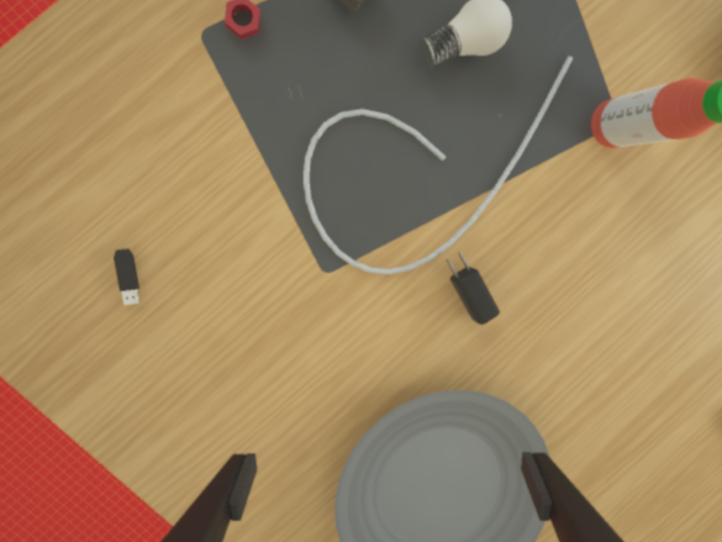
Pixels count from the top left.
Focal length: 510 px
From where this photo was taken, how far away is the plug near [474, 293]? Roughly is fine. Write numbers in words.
Forty-six centimetres

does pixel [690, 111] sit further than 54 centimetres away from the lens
No

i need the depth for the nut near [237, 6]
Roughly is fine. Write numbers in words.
Forty-one centimetres

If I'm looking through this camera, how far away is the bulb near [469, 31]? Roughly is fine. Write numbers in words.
Forty-one centimetres

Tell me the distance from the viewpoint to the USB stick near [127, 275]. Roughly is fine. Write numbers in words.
Forty-three centimetres

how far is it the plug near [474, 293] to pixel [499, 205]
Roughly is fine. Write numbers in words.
Nine centimetres

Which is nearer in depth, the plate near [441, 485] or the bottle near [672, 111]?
The bottle

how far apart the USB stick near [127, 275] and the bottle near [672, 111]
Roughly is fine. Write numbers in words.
Forty-five centimetres

